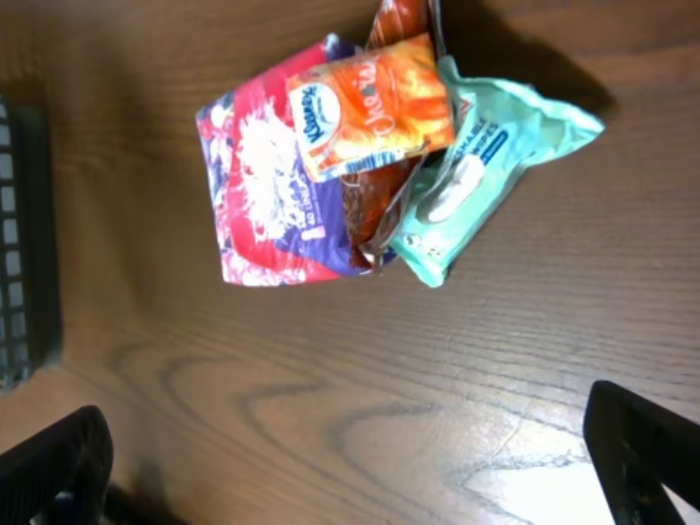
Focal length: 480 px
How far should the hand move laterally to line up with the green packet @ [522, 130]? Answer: Right: 8.7 cm.
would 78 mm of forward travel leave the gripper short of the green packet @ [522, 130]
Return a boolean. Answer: True
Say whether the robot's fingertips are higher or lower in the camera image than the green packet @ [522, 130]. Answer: Lower.
